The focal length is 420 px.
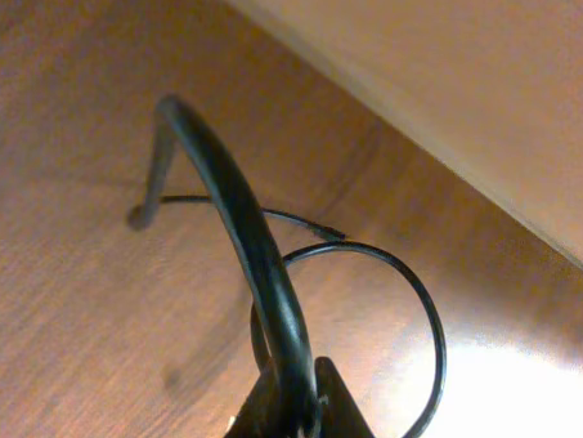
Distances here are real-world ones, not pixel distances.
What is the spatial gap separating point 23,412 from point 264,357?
18.1cm

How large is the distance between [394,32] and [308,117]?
10.7 cm

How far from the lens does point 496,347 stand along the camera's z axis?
1.147 ft

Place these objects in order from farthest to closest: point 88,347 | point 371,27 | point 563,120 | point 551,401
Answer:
point 551,401
point 88,347
point 371,27
point 563,120

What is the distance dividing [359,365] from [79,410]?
218mm

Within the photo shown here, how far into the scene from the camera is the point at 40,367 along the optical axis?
1.048 feet

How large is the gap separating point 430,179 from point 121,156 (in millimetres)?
267

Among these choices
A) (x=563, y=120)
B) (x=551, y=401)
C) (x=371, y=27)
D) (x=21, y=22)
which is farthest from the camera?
(x=21, y=22)

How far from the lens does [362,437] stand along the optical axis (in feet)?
0.193

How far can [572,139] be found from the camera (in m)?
0.265

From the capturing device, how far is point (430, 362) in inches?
13.51

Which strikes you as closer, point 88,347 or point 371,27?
point 371,27

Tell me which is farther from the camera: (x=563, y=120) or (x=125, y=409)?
(x=125, y=409)

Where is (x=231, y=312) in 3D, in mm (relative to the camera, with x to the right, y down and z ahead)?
(-48, 75, 337)

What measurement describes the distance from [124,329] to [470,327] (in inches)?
11.21

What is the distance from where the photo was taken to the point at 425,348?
34.5 centimetres

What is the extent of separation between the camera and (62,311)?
32.8cm

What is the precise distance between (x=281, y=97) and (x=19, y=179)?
0.226 metres

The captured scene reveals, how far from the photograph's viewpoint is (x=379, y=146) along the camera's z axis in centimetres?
37.3

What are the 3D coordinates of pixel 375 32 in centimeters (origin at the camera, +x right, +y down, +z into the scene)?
(6.2, -13.6, 30.5)

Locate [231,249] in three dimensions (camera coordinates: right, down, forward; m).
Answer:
(-0.049, 0.025, 0.346)

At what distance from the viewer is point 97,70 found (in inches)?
14.37

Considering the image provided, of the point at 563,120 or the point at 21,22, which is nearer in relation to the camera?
the point at 563,120
